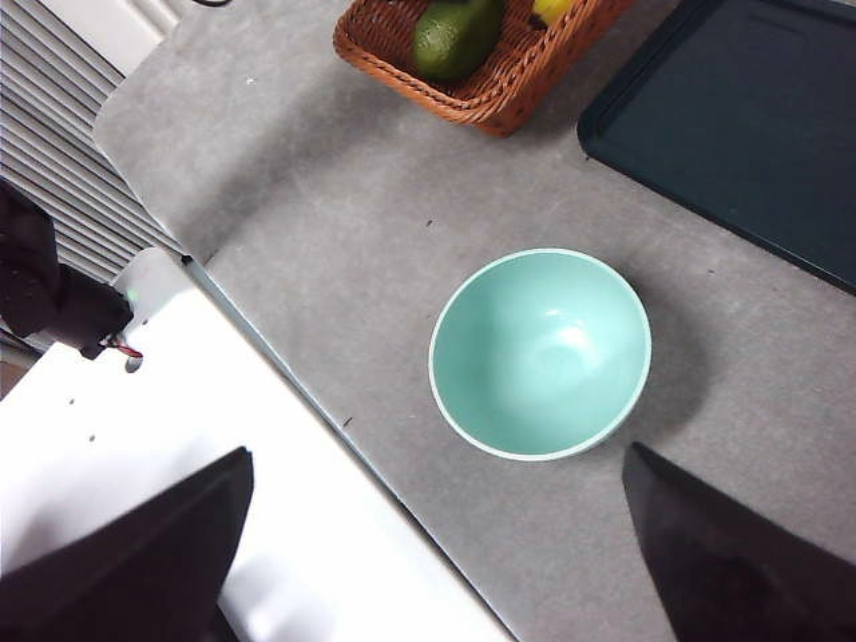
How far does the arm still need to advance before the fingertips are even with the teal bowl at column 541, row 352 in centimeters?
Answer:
23.3cm.
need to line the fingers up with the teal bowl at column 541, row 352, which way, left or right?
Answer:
Right.
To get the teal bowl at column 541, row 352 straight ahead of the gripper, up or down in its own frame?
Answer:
Down.
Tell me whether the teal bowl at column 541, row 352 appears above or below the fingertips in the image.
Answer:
Above.
